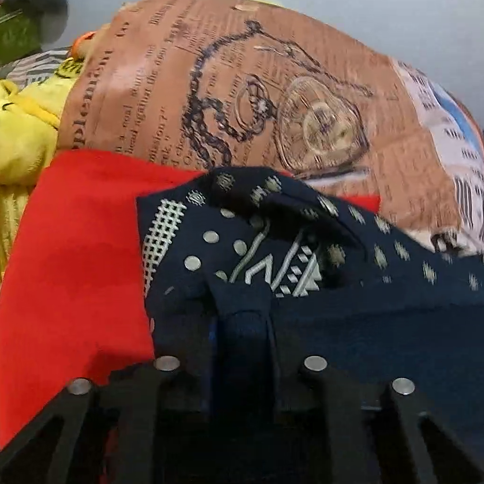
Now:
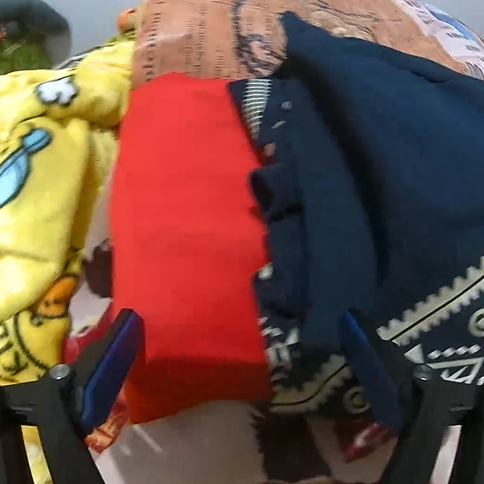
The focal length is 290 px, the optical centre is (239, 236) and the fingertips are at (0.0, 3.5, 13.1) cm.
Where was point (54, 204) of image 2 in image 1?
out of view
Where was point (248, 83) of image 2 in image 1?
[160, 207]
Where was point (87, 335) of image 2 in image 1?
out of view
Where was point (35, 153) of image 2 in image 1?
out of view
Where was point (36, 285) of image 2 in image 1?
out of view
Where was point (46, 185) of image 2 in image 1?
out of view
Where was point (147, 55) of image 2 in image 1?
[81, 108]
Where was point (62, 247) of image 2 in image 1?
out of view
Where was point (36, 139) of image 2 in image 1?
out of view
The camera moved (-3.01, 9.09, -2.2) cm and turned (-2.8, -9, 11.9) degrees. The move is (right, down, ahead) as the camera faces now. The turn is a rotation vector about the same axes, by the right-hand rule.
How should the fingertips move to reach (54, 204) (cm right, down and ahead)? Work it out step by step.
In image 1: out of view, so can't triangulate
Estimated depth: about 15.3 cm
Right of the camera: about -11.5 cm
Down from the camera: about -2.0 cm
Offset = (right, down, depth) - fingertips = (-11.5, -2.0, 15.3) - (0.0, 3.5, 13.1) = (-11.5, -5.5, 2.2) cm
Would closing now pinch that exact spot? no
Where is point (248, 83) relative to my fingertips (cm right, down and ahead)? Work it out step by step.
In image 1: (160, 207)
Lens distortion: too large to triangulate
Estimated depth: about 18.9 cm
Right of the camera: about 0.7 cm
Down from the camera: about -11.1 cm
Offset = (right, down, depth) - fingertips = (0.7, -11.1, 18.9) - (0.0, 3.5, 13.1) = (0.7, -14.6, 5.8) cm
Would closing now pinch that exact spot? no
